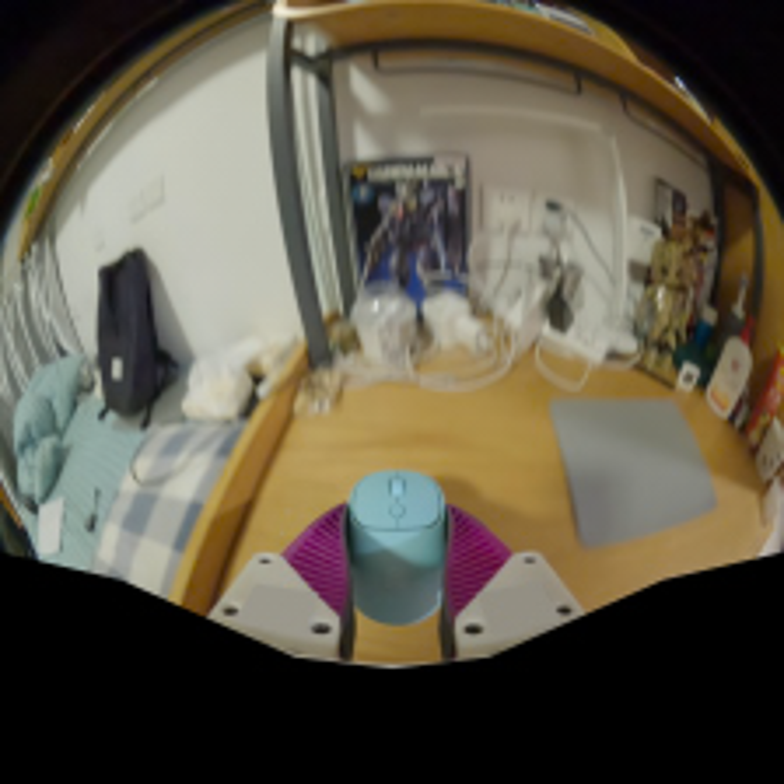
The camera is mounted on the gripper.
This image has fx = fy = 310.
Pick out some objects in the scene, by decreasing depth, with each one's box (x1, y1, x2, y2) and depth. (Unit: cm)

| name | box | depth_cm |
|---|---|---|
| white wall socket | [483, 186, 532, 234] | 44.6 |
| robot model box | [343, 154, 469, 304] | 42.2 |
| white power strip | [539, 322, 609, 364] | 40.4 |

